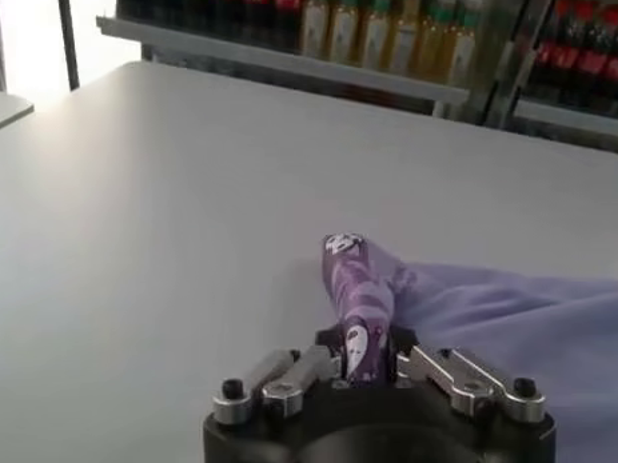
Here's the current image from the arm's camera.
Tell me the distance from the viewpoint to the shirt @ (605, 343). In metres, please. -> 0.259
Work out whether the spot at (310, 64) or the spot at (570, 395) is the more distant one. -> spot at (310, 64)
Estimate the camera's range to the spot at (369, 136). In metres, please. -> 0.473
In this image, which is closer: the spot at (427, 210) or the spot at (27, 186)? -> spot at (27, 186)
Determine whether the spot at (441, 231) is located at a distance greater than 0.6 meters from the camera. -> No.
camera to the spot at (415, 322) distance pls
In metres, please. -> 0.265
In the actual world, the shirt @ (605, 343) is how far from the spot at (570, 395) in metres? -> 0.042
How much is the distance from the spot at (441, 231) to the spot at (415, 322) in metres? -> 0.103
